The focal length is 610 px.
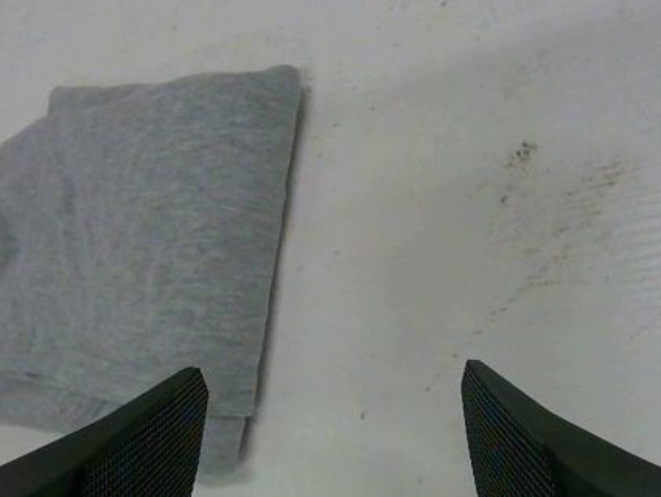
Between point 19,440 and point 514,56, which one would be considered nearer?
point 514,56

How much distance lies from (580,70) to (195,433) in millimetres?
176

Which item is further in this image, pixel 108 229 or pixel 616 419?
pixel 108 229

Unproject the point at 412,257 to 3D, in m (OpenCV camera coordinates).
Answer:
(0.032, 0.004, 0.238)

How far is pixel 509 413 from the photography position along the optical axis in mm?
105

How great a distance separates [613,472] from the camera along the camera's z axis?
0.256 ft

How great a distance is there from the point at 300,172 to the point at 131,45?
161 millimetres

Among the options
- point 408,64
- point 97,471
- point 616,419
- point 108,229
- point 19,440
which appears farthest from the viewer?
point 19,440

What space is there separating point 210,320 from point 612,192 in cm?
15.9

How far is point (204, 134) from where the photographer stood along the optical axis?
0.883ft

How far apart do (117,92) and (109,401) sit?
0.174 meters

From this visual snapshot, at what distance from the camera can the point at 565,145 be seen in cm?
21.4

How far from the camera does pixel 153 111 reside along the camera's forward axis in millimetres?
289

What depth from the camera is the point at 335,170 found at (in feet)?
0.878

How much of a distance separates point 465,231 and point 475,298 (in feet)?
0.084

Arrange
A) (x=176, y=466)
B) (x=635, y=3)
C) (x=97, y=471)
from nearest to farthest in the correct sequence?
1. (x=97, y=471)
2. (x=176, y=466)
3. (x=635, y=3)

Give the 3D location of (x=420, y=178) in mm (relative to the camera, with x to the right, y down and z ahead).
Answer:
(36, -27, 244)

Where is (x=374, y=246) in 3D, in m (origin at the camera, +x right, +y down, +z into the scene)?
(0.018, 0.000, 0.250)

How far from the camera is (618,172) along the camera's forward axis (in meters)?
0.202

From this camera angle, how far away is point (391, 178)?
0.824ft

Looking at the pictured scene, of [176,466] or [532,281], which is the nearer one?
[176,466]

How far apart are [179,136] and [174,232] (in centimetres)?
4.4

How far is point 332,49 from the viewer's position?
0.282 metres
